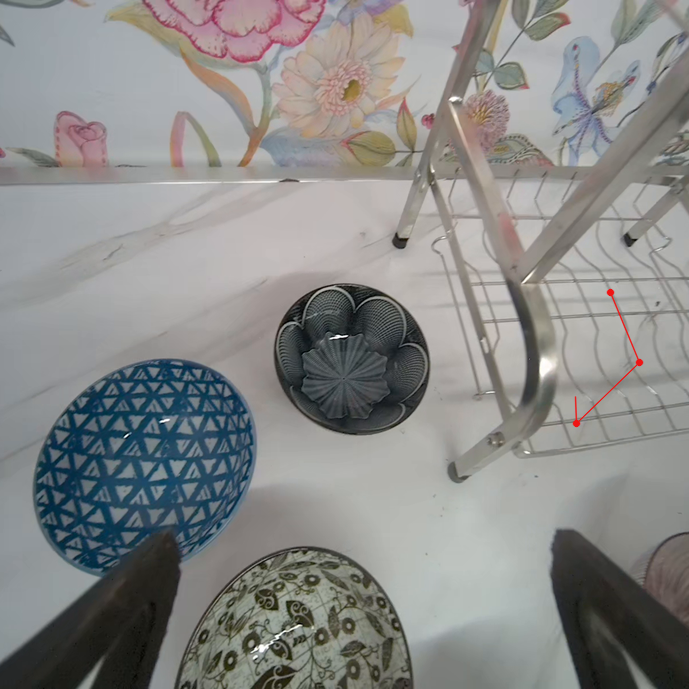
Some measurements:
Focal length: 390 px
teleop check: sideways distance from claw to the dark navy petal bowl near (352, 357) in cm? 0.8 centimetres to the left.
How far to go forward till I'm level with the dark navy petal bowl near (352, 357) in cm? 22.5 centimetres.
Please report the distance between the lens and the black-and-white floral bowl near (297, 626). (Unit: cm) 24.0 centimetres.
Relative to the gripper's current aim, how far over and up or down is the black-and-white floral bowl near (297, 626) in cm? 4.1 centimetres to the left; 17.1 centimetres down.
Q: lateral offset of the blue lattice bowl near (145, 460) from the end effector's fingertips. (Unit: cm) 15.0 centimetres to the left.
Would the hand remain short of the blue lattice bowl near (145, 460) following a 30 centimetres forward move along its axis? No.
